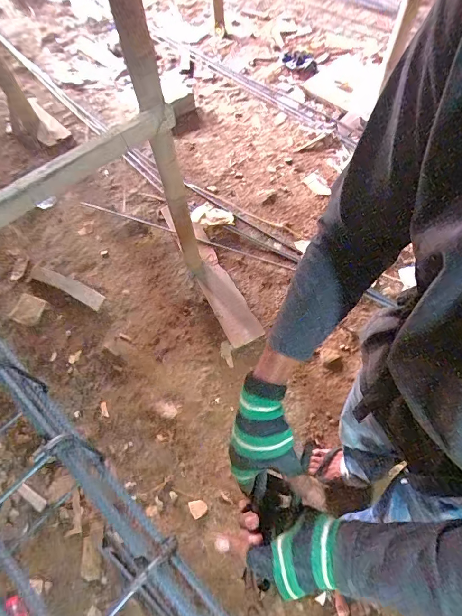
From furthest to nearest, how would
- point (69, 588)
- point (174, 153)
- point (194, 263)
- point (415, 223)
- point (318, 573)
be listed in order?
point (174, 153)
point (194, 263)
point (69, 588)
point (318, 573)
point (415, 223)

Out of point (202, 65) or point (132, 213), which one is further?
point (202, 65)

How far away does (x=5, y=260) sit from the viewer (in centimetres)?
158.5

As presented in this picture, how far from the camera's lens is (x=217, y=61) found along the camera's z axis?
2.210 m

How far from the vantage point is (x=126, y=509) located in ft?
3.901

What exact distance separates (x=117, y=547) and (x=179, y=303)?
84.6 centimetres

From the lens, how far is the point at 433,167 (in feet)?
0.902

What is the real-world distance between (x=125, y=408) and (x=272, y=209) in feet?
3.338

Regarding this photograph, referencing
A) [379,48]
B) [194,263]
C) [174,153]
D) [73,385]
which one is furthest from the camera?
[379,48]

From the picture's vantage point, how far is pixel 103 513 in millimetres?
1204

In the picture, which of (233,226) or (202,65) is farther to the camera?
(202,65)

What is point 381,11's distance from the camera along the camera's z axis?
2.210 meters

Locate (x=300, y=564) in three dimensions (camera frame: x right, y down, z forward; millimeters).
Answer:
(74, 274, 390)

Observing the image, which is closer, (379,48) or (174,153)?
(174,153)

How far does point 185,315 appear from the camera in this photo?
141.9 centimetres

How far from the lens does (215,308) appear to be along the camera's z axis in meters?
1.422

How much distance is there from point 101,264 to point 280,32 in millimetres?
1888

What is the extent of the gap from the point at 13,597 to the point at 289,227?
1.588 meters

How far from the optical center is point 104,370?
4.518 feet

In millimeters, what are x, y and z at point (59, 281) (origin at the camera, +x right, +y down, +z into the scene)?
(-712, -111, 1518)

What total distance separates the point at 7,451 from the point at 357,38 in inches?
106.38

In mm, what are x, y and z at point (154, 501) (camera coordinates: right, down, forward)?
(-243, 619, 1167)

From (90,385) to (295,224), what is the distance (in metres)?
1.048
